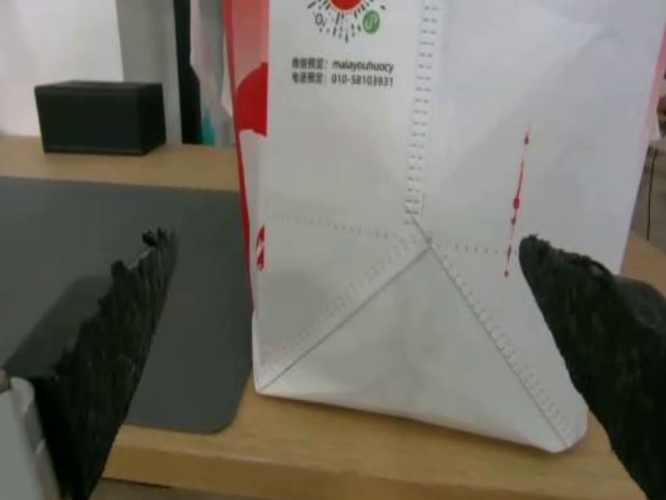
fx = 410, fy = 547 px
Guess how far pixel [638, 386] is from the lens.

8.4 cm or so.

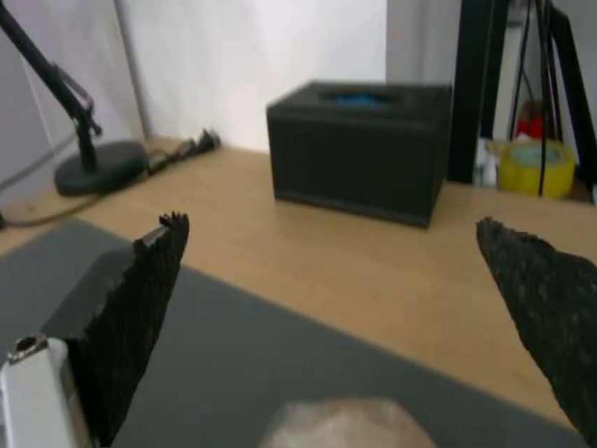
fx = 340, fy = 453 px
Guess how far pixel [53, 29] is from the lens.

73.9 cm or so.

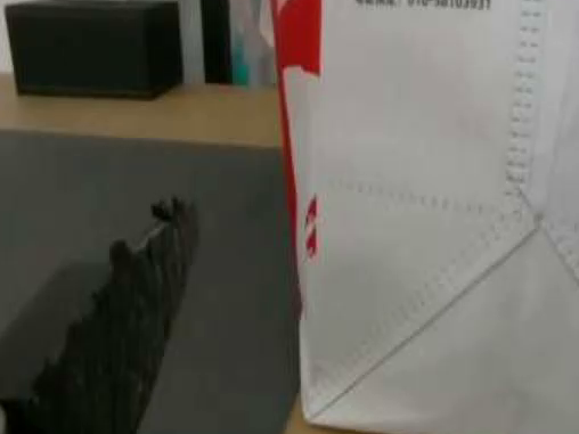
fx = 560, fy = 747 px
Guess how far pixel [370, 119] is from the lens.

23.0 cm or so.

